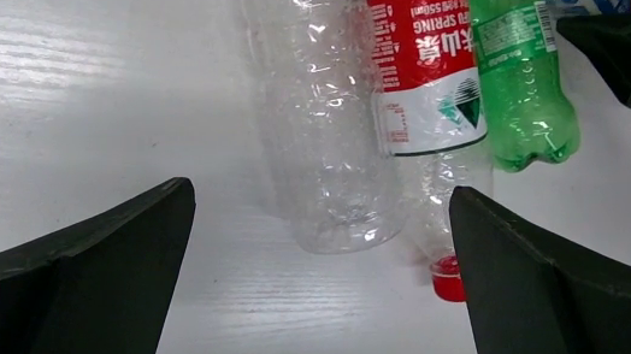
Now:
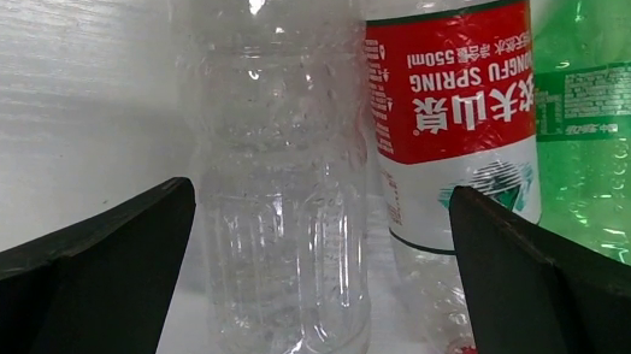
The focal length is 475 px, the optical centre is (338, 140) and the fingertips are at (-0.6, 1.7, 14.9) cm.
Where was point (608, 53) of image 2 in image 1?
[501, 5]
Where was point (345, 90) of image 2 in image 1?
[358, 44]
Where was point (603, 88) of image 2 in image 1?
[504, 28]
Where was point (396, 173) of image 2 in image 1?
[403, 99]
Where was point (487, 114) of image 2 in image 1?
[460, 46]
